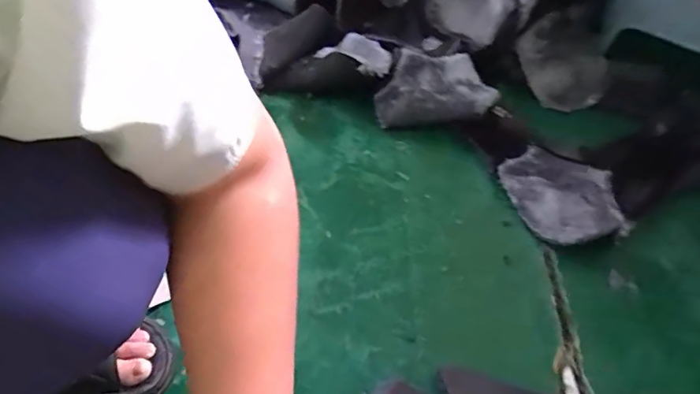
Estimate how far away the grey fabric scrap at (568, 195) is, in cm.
64.8
